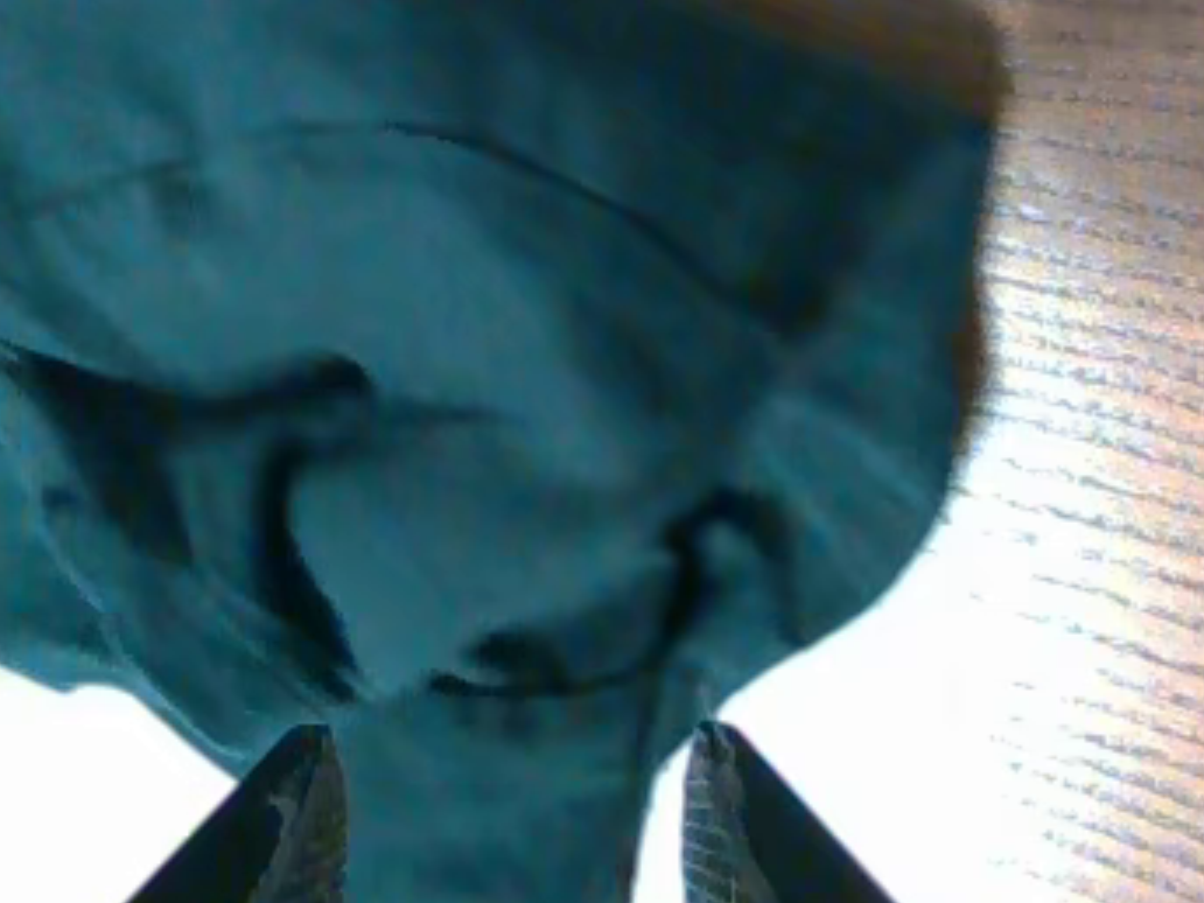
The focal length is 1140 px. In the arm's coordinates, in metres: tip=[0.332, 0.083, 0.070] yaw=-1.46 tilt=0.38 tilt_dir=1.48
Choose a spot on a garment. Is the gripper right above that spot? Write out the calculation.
Garment: pixel (288, 295)
Going straight down, the gripper lands at: (698, 499)
Error right in the image ≈ -0.059 m
Error up in the image ≈ 0.024 m
Image right, in the arm's axes = (cos(yaw), sin(yaw)) = (cos(-1.46), sin(-1.46)) = (0.111, -0.994)
Image up, in the arm's axes = (-sin(yaw), cos(yaw)) = (0.994, 0.111)
Move = error right * image right + error up * image up = -0.059 * (0.111, -0.994) + 0.024 * (0.994, 0.111) = (0.017, 0.061) m
Target = tip + move = (0.332, 0.083) + (0.017, 0.061) = (0.349, 0.144) m
Length of the move = sqrt(0.017^2 + 0.061^2) = 0.063 m
Lined up (within 0.02 m)? 0.063 >= 0.02, so no
